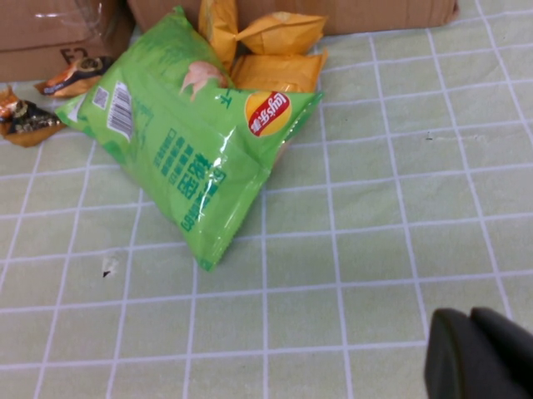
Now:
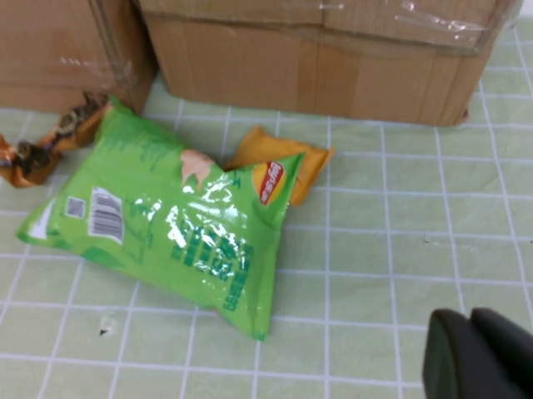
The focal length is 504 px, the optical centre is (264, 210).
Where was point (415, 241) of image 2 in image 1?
[417, 140]
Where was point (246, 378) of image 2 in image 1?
[256, 296]
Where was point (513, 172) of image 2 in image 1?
[515, 57]
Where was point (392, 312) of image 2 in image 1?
[401, 212]
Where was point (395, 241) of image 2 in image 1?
[396, 144]
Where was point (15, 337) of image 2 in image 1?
[21, 291]
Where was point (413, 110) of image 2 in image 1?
[400, 12]
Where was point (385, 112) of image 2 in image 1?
[371, 20]
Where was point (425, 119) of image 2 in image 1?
[414, 20]
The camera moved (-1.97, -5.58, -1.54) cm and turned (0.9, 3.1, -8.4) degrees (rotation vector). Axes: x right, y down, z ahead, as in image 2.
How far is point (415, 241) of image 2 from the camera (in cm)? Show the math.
Match in image 1: (417, 140)
Lens distortion: small
With the camera's turn undone = (417, 140) rotated by (-0.9, -3.1, 8.4) degrees = (395, 170)
Shift in y = 170 - 241 = -71 px
Pixels from centre = 170 - 210 = -40 px
Depth = (focal length * move down - pixels from centre * move ahead) / shift = (504 * (-5.58) - (-40) * (-1.54)) / (-71) = (-2812.32 - 61.6) / (-71) = -2873.92 / (-71) = 40.5 cm
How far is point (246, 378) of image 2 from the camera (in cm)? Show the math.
Match in image 1: (256, 296)
Lens distortion: small
With the camera's turn undone = (256, 296) rotated by (-0.9, -3.1, 8.4) degrees = (216, 300)
Shift in y = 300 - 378 = -78 px
Pixels from centre = 300 - 210 = 90 px
Depth = (focal length * move down - pixels from centre * move ahead) / shift = (504 * (-5.58) - 90 * (-1.54)) / (-78) = (-2812.32 - (-138.6)) / (-78) = -2673.72 / (-78) = 34.3 cm
